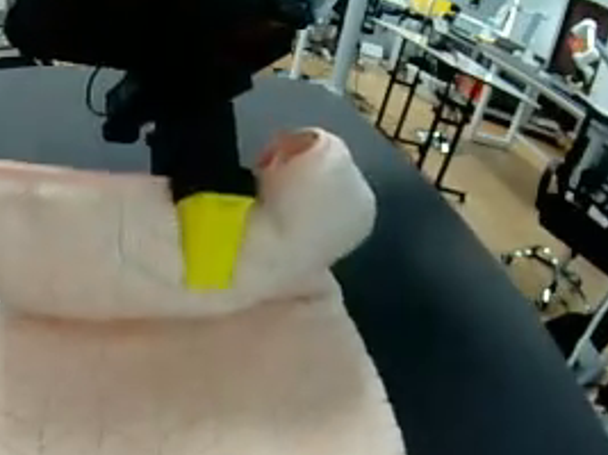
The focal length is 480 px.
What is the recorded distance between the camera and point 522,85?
3174 mm

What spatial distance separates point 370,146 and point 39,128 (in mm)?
389

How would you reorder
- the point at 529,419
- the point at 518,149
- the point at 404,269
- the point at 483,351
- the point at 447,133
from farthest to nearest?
the point at 518,149, the point at 447,133, the point at 404,269, the point at 483,351, the point at 529,419

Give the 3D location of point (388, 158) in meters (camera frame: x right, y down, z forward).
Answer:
(0.107, -0.088, 0.596)

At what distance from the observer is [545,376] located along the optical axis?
343 millimetres

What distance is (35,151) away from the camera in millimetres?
402

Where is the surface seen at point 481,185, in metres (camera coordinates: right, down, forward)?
(1.084, -0.293, 2.795)

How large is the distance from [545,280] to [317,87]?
1.788 m

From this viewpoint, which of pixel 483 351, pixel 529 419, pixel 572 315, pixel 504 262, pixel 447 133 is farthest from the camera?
pixel 447 133

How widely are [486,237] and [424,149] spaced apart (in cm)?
51.3

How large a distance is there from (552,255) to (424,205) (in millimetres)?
2052

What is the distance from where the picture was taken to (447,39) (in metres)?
2.059

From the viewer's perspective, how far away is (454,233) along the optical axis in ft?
1.586

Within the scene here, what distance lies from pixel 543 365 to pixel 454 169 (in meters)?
2.651

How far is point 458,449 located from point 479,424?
0.031 metres

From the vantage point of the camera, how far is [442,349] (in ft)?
1.073

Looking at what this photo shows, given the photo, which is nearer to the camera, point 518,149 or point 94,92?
point 94,92

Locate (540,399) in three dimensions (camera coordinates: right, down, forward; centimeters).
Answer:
(18.7, 11.3, 31.9)

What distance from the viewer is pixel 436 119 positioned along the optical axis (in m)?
2.188

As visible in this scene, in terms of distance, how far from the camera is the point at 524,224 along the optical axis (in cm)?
257.5

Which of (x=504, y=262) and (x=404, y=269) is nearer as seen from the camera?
(x=404, y=269)

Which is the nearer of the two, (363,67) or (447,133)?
(447,133)

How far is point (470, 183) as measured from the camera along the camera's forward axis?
9.025ft
